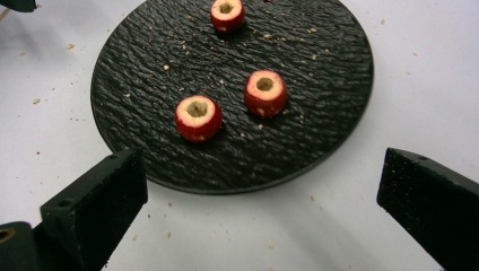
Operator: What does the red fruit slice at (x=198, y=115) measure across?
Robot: 0.03 metres
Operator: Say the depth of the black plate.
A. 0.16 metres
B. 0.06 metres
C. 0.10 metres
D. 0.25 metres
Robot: A
